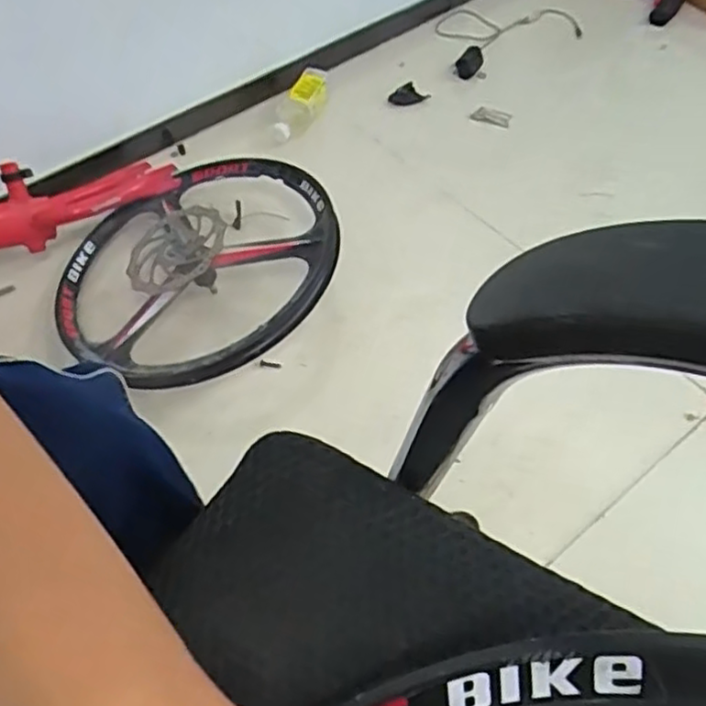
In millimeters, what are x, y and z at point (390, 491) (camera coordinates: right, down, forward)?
(20, 73, 365)

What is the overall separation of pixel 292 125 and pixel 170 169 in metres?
0.25

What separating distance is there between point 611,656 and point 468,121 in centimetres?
117.6

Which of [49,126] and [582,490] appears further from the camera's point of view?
[49,126]

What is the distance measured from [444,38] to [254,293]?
655mm

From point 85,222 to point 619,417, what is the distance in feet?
2.58

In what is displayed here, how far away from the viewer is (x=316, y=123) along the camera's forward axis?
4.062 ft

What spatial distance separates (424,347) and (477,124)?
1.734 feet

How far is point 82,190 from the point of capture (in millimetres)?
1076

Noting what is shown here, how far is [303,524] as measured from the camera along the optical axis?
13.67 inches

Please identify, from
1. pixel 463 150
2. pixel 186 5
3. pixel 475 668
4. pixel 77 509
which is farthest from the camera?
pixel 463 150

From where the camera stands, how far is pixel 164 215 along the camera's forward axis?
1069 mm

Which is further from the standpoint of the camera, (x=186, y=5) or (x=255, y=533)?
(x=186, y=5)

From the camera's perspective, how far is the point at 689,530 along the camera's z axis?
83.9 centimetres

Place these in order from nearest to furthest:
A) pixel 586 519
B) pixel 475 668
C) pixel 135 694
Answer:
pixel 135 694, pixel 475 668, pixel 586 519

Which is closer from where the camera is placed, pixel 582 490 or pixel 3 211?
pixel 582 490

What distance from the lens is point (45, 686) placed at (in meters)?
0.20

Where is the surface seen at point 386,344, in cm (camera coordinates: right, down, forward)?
(4.8, -1.3, 99.7)

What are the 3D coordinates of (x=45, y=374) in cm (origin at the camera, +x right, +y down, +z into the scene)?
(-15.4, 1.1, 34.7)

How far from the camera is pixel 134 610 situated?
225 mm

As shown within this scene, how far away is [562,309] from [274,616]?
7.99 inches

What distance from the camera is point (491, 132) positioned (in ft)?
4.28

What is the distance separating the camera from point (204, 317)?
3.341 feet
